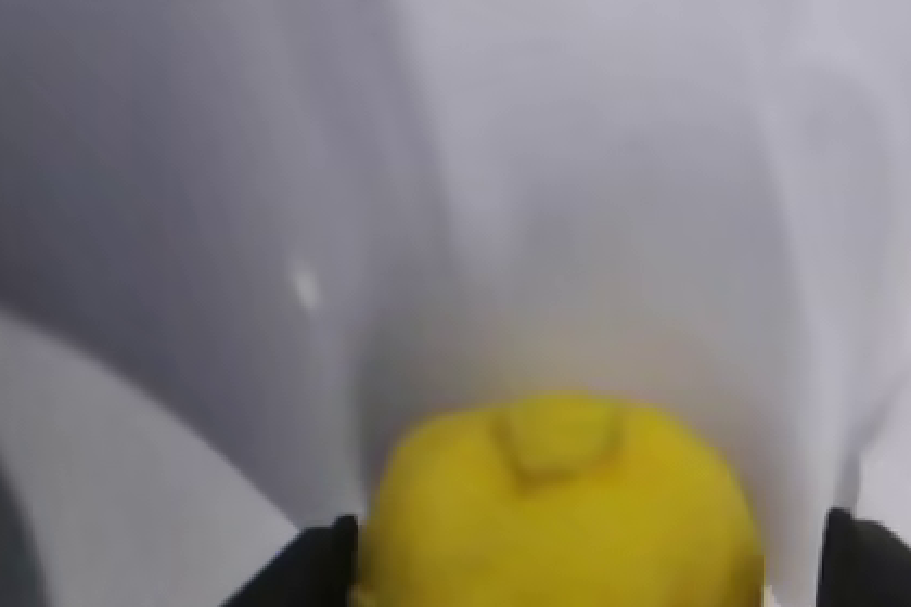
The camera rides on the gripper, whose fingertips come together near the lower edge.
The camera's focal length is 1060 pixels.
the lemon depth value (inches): 4
